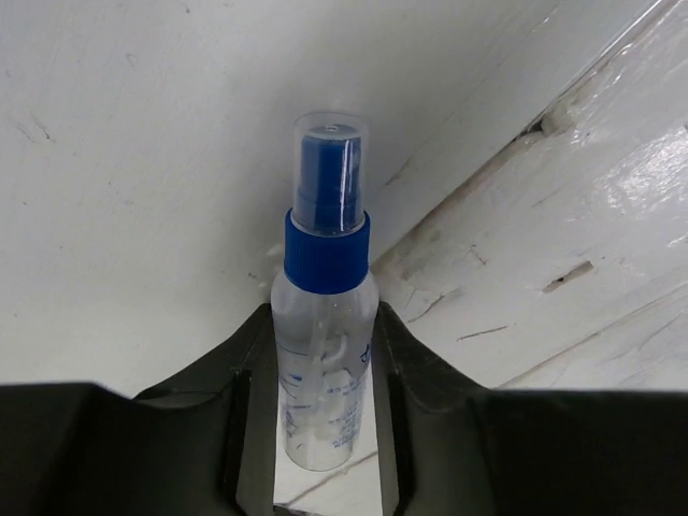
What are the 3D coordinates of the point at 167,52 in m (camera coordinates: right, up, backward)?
(-0.039, 0.046, -0.090)

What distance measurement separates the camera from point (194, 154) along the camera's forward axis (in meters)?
0.107

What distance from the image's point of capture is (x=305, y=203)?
0.099 m

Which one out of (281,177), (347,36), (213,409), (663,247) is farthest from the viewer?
(663,247)

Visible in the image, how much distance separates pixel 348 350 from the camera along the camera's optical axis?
0.125 metres

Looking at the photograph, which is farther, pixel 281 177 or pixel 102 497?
pixel 281 177

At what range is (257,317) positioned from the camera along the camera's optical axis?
12.4cm

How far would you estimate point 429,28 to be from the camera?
0.090m

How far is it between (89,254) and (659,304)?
0.197m

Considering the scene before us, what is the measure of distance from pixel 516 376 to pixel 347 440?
80mm

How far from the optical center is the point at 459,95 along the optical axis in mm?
100

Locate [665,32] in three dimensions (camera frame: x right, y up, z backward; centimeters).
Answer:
(7.0, 5.1, -9.1)

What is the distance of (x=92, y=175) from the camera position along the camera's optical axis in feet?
0.358

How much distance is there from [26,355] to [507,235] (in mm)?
180

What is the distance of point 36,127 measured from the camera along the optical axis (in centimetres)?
10.0

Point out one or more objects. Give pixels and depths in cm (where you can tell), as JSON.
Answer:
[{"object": "raised ledge", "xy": [559, 238], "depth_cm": 13.0}, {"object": "clear bottle", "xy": [324, 367]}]

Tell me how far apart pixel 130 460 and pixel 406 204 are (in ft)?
0.302

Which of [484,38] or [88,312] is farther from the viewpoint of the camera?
[88,312]
